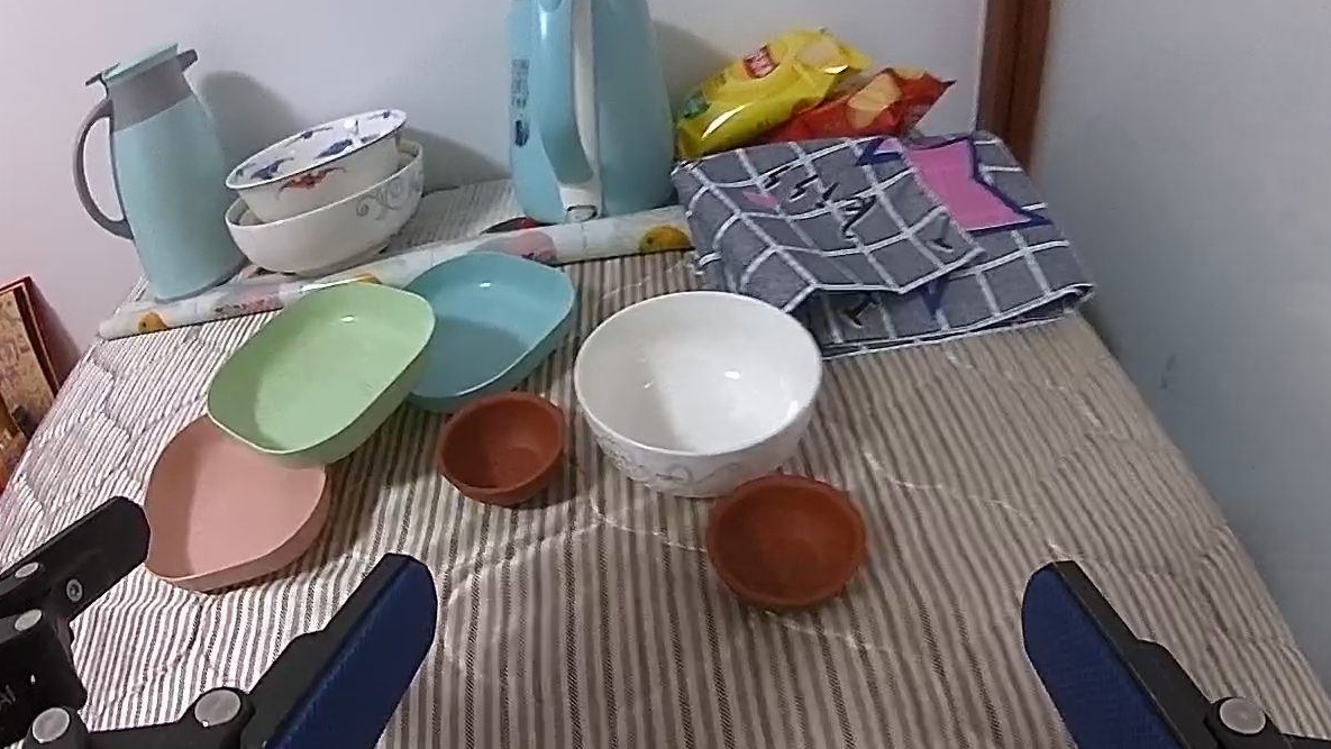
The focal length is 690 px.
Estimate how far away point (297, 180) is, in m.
0.453
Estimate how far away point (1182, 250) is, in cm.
47.9
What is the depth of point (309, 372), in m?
0.383
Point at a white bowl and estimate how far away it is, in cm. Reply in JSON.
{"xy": [693, 387], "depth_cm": 38.5}
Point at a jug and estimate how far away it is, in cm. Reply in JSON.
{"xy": [587, 89], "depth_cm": 48.3}
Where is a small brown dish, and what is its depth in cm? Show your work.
Pixel: (786, 540)
Edges: (707, 525), (863, 560)
Apparent span = √((863 - 707)² + (560 - 525)²) = 160 px
True span ≈ 7.2 cm
Depth = focal length × true span / apparent span = 690 × 7.2 / 160 = 31.1 cm
